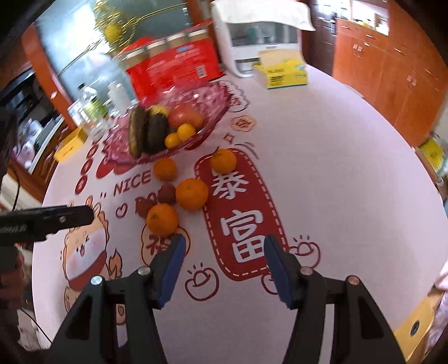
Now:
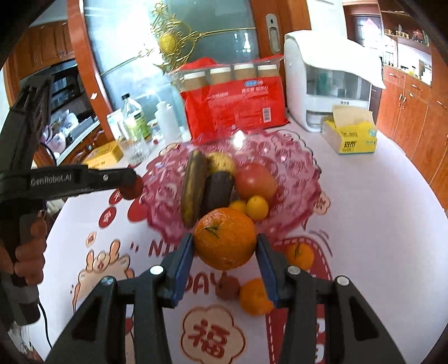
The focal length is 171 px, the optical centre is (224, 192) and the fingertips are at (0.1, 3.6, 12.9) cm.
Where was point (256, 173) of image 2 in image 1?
[184, 109]
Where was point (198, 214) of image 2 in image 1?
[142, 147]
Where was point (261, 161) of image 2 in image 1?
[194, 104]
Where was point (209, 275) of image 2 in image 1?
[157, 192]
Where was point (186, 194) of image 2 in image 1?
[130, 133]
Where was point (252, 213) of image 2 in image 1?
[181, 135]
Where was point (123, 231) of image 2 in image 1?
[94, 188]
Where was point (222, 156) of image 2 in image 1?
[159, 106]
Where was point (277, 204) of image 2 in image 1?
[202, 128]
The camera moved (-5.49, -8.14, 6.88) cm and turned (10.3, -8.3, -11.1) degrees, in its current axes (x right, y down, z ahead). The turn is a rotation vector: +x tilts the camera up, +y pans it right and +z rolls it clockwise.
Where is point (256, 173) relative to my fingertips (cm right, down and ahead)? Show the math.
Match in image 1: (184, 109)
Lens distortion: too large to triangulate
Depth: about 24.6 cm
Right of the camera: about 4.7 cm
Down from the camera: about -2.9 cm
From the fingertips = (right, down, depth) - fingertips = (4.7, -2.9, 24.6) - (0.1, 3.6, 12.9) = (4.6, -6.5, 11.7) cm
Between the fingers? no
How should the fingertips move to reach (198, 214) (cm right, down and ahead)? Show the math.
Match in image 1: (142, 147)
Lens distortion: too large to triangulate
Depth: about 22.2 cm
Right of the camera = (x - centre x) * depth / focal length = (198 - 224) * 22.2 / 171 = -3.4 cm
Down from the camera = (y - centre y) * depth / focal length = (214 - 192) * 22.2 / 171 = 2.9 cm
From the fingertips = (right, down, depth) - fingertips = (-3.4, 2.9, 22.2) - (0.1, 3.6, 12.9) = (-3.5, -0.7, 9.3) cm
Between the fingers? no
